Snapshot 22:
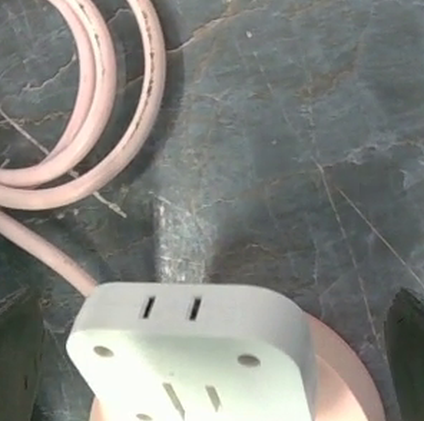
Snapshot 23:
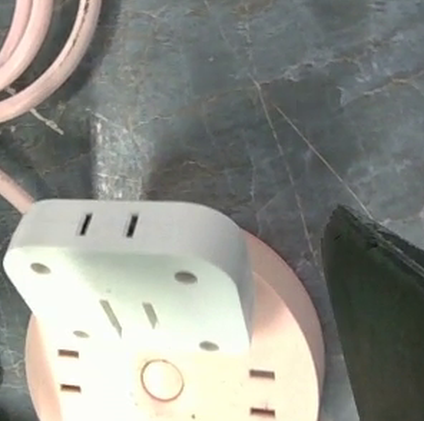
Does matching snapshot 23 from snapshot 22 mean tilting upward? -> no
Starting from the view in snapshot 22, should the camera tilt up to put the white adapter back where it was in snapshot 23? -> no
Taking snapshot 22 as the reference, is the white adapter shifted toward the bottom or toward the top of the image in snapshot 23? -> toward the top
